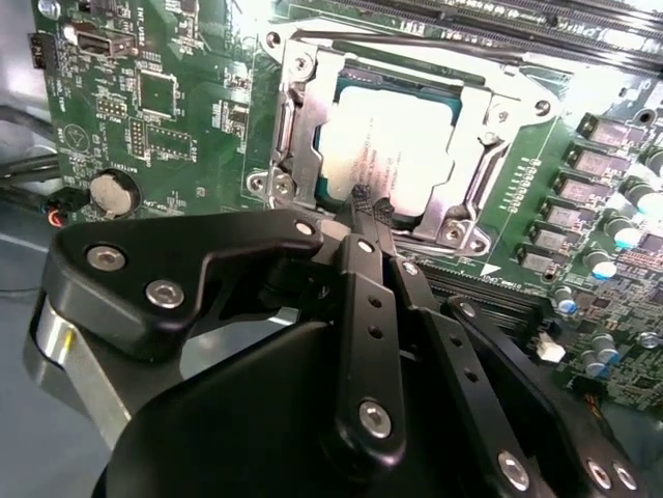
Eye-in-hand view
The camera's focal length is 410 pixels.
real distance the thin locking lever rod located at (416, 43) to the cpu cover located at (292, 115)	48 millimeters.
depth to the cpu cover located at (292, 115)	149 millimeters.
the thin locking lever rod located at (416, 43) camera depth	133 millimeters.
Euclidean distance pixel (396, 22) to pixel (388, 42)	6 millimeters.
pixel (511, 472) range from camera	64 millimeters.
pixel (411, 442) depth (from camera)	71 millimeters.
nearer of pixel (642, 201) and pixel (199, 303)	Pixel (199, 303).
